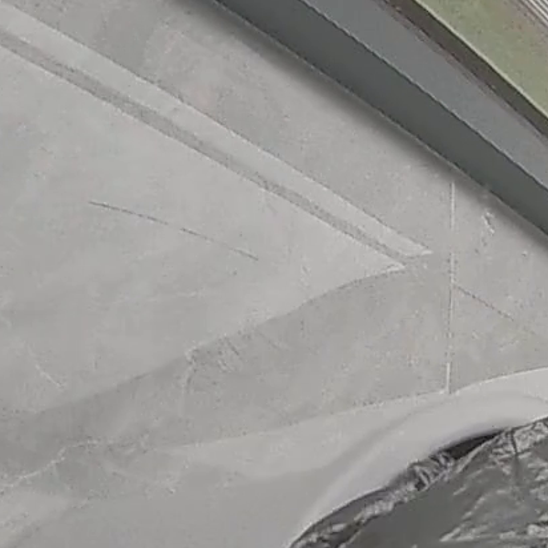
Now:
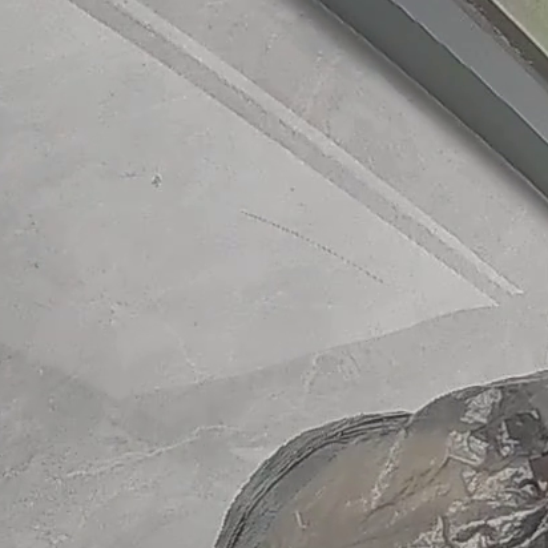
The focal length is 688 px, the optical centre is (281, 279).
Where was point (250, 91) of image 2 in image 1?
[89, 70]
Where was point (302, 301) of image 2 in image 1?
[169, 294]
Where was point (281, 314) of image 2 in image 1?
[146, 311]
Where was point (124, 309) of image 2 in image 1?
out of view
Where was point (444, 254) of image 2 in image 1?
[326, 225]
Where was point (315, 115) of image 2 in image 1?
[166, 89]
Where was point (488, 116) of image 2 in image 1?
[360, 73]
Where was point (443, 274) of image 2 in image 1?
[327, 246]
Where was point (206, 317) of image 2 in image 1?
[60, 325]
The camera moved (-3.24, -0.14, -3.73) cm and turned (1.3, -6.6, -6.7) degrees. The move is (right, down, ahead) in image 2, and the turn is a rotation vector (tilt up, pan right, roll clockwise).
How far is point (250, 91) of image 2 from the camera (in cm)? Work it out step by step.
In image 1: (89, 70)
Lens distortion: too large to triangulate
Estimated depth ≈ 42.8 cm
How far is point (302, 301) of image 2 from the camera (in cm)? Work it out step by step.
In image 1: (169, 294)
Lens distortion: small
Without the rotation = (169, 294) rotated by (-1.3, 6.6, 6.7) degrees = (247, 301)
Parallax in x = 247 − 302 = -55 px
Pixels from centre = 247 − 281 = -34 px
Depth = (focal length × move right − pixels from centre × move ahead) / parallax = (688 × (-3.24) − (-34) × (-3.73)) / (-55) = (-2229.12 − 126.82) / (-55) = -2355.94 / (-55) = 42.8 cm
